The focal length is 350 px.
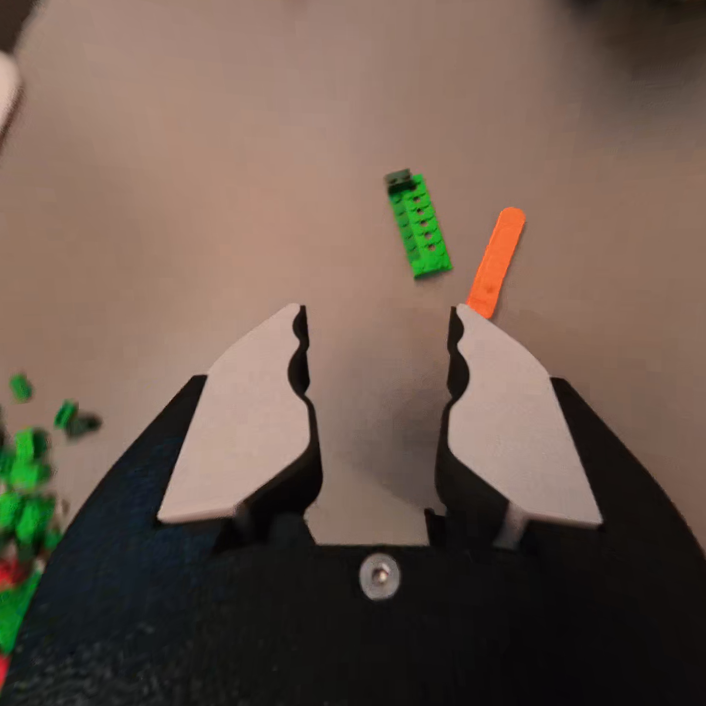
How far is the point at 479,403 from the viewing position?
8.2cm

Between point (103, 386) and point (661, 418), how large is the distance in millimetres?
330

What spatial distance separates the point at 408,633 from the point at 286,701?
0.050 ft

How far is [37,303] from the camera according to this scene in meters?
0.238

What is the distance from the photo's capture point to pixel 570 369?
0.196 m

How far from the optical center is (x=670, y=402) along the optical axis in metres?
0.188

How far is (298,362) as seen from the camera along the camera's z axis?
9.9 cm

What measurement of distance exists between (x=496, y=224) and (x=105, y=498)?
0.702ft

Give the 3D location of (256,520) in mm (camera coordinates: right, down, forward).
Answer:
(-17, 30, 68)

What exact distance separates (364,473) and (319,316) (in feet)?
0.316

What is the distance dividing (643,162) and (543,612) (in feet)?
0.864

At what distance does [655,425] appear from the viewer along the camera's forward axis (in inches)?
7.42

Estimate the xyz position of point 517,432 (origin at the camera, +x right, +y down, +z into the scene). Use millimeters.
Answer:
(36, 17, 75)

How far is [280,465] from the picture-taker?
0.234ft

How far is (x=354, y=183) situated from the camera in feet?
0.716

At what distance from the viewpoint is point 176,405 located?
0.282 feet

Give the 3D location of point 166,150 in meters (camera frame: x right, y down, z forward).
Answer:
(-0.123, -0.136, 0.235)

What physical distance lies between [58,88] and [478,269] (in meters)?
0.312
